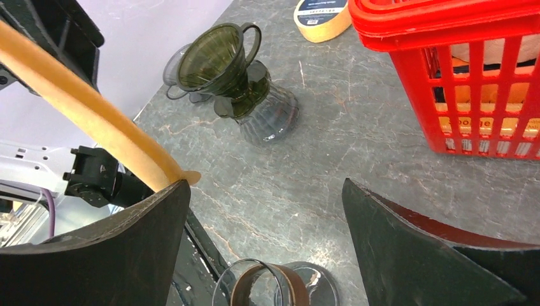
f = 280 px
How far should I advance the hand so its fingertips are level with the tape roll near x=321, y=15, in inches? ~15.7 inches.
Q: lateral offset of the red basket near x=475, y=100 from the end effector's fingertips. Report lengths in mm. 154 millimetres to the right.
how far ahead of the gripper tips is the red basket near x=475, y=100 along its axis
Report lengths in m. ~0.074 metres.
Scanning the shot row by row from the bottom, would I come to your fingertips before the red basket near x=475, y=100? Yes.
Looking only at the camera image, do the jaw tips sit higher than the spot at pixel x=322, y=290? Yes.
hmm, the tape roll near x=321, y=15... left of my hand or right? Right.
